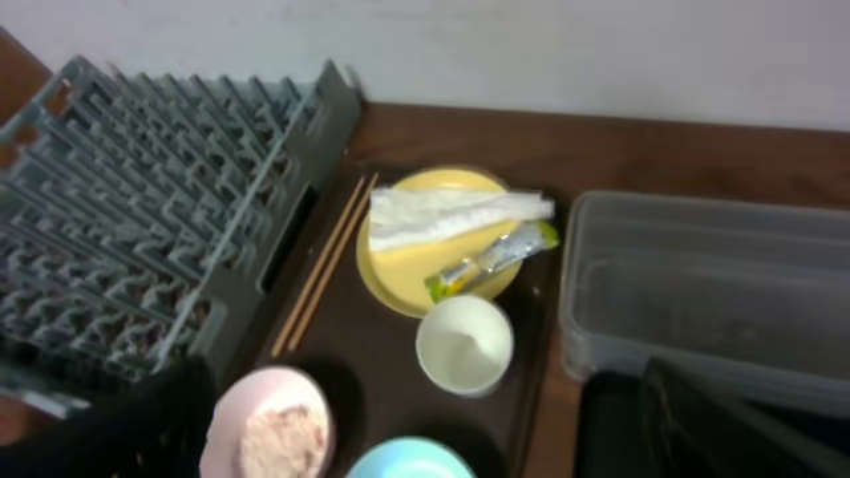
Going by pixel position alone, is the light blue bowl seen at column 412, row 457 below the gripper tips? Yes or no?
Yes.
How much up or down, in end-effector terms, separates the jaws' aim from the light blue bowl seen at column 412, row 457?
Down: 242 millimetres.
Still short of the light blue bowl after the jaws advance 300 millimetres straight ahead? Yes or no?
No.
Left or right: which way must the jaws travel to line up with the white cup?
Right.
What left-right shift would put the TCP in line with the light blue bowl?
Left: 8 millimetres.
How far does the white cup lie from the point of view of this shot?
Around 394 millimetres.
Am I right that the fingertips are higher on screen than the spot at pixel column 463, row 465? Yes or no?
Yes.
